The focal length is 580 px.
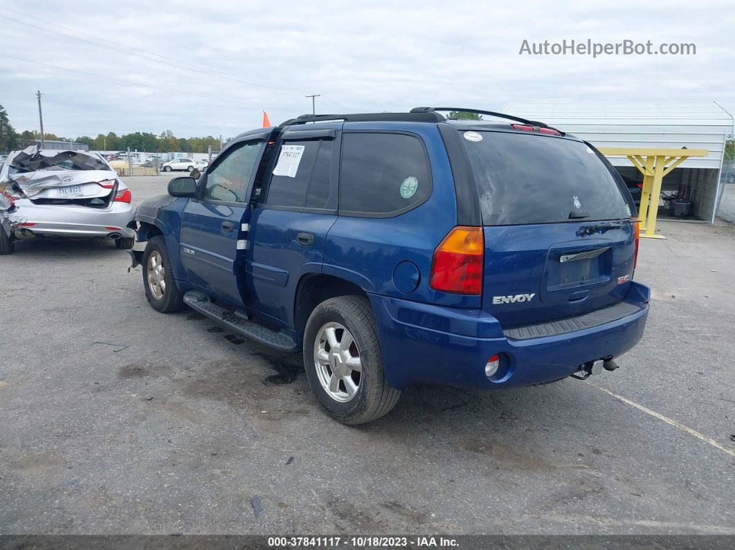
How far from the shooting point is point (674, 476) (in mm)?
3150

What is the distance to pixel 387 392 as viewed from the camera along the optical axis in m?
3.36

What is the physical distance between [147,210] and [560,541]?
15.8 ft

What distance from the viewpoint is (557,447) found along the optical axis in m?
3.45

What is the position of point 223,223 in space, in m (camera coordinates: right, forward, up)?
(-1.12, 4.52, 0.40)

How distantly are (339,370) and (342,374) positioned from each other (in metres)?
0.03

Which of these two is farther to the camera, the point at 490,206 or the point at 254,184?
the point at 254,184

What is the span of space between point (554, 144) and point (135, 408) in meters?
3.15

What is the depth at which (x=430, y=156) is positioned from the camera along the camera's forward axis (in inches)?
124

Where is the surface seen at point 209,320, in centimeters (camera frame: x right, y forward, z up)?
(-157, 574, -45)

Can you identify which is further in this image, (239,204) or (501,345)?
(239,204)

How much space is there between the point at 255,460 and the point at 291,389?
3.23 feet

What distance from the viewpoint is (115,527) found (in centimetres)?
261

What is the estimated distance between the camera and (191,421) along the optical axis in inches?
142

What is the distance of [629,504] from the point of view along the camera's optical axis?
288 cm

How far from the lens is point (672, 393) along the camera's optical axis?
14.0 feet

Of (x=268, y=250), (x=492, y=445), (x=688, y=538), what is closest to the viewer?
(x=688, y=538)

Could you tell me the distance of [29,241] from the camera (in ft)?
33.8

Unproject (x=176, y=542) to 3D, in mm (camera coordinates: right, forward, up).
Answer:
(-829, 2521, -1165)

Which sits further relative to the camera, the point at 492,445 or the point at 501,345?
the point at 492,445

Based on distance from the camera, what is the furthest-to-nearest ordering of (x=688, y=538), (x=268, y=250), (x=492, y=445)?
(x=268, y=250) → (x=492, y=445) → (x=688, y=538)

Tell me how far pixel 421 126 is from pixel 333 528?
215 centimetres

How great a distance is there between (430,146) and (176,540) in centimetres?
230
